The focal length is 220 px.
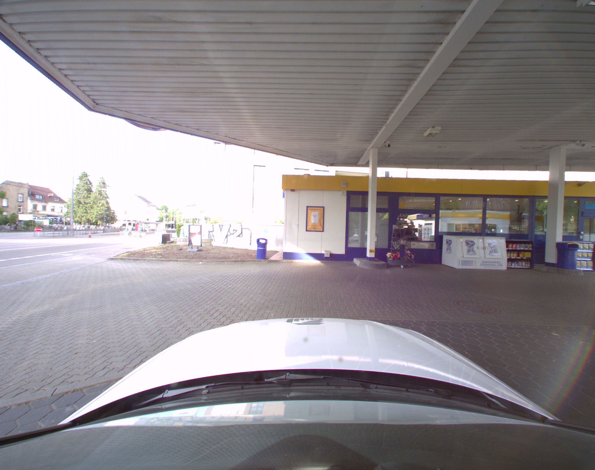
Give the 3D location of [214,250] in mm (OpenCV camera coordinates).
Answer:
(-5110, 1000, 13077)

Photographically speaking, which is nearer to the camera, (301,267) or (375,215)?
(301,267)

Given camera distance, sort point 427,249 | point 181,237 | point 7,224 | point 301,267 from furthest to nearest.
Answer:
point 7,224 → point 181,237 → point 427,249 → point 301,267

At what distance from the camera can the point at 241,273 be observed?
726cm

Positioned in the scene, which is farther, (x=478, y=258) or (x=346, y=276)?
(x=478, y=258)

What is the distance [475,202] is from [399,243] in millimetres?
6356

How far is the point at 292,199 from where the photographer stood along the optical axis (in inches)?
370

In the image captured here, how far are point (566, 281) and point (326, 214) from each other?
7.72 metres

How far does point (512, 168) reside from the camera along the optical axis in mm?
10570

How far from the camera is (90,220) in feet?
210

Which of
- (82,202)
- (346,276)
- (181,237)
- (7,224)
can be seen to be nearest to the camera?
(346,276)

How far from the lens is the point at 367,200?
8.89 m

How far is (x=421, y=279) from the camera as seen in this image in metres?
6.54

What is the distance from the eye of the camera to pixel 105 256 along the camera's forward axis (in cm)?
1266

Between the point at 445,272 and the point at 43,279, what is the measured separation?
13.2 m

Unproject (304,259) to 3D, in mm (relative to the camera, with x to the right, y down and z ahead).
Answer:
(111, 1055, 9368)

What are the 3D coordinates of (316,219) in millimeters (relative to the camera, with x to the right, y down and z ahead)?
(618, -604, 9308)

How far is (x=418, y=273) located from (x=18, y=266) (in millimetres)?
16154

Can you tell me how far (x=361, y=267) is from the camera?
789 centimetres

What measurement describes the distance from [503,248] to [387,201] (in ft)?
14.6

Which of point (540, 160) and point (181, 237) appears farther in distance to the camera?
point (181, 237)

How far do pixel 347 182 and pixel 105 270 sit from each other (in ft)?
32.7

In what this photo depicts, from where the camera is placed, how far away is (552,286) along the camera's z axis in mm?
6170
